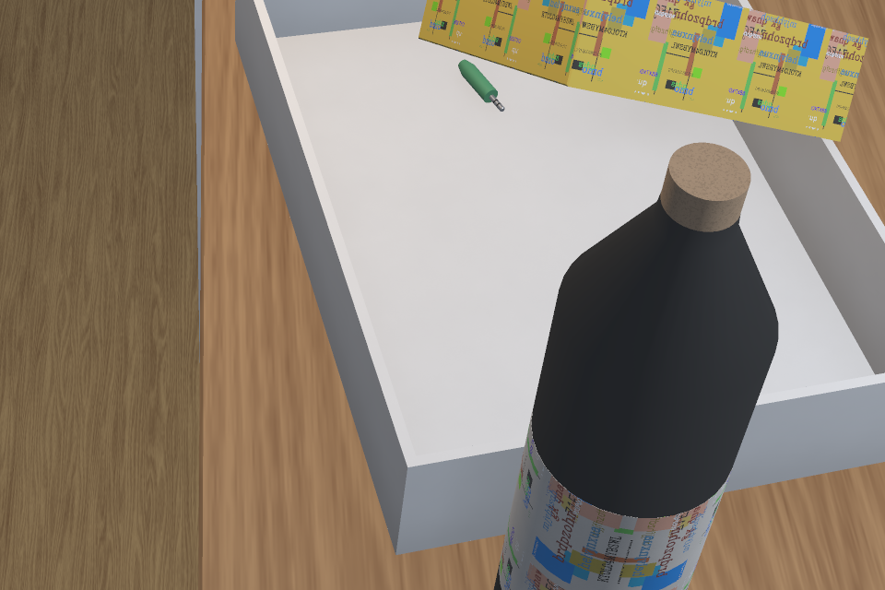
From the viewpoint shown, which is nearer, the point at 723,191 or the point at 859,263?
the point at 723,191

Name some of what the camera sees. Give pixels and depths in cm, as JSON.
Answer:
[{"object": "bottle", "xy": [643, 392], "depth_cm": 65.7}]

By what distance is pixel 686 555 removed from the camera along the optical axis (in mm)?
753

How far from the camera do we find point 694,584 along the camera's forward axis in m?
0.880

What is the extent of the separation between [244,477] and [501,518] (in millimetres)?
134

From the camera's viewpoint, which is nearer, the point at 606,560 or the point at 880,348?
the point at 606,560

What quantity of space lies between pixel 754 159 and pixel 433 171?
0.667 feet

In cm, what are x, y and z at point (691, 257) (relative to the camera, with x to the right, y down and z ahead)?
(9.1, -1.4, 63.7)

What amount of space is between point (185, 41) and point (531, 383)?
168.5 cm

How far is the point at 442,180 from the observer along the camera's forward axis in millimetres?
1051

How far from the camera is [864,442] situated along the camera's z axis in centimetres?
92.1

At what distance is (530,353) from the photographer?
96.7 centimetres

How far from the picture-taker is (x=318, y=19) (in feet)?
3.678

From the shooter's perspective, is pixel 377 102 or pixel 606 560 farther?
pixel 377 102

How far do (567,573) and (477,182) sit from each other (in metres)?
0.352

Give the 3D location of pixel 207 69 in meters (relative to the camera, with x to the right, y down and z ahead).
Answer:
(-0.148, -0.142, 1.101)

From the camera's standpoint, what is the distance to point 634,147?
1.086 m

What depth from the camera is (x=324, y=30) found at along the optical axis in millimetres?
1130
